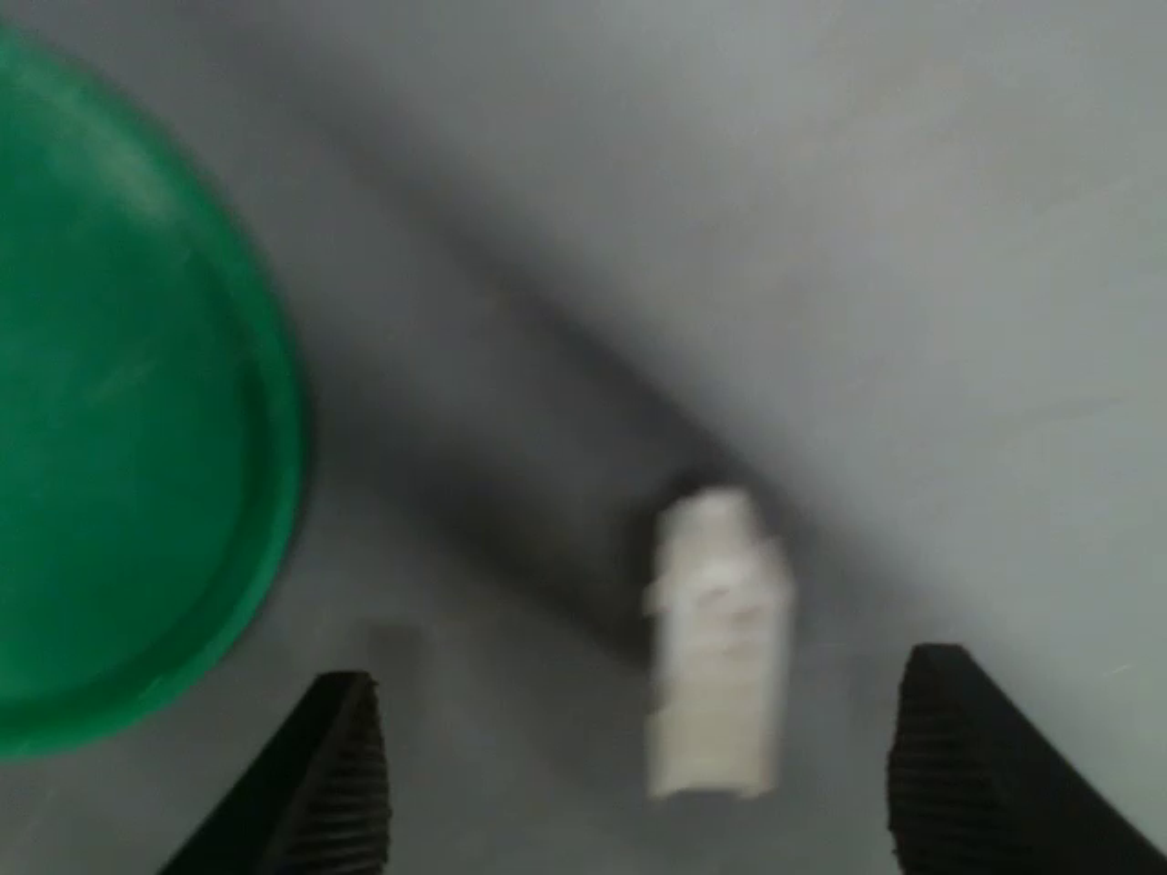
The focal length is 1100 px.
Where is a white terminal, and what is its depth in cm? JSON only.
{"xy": [717, 642], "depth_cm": 11.7}
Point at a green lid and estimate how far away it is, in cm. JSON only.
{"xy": [113, 423], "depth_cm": 13.0}
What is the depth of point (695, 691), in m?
0.119
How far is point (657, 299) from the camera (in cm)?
12.7
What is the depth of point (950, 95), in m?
0.120
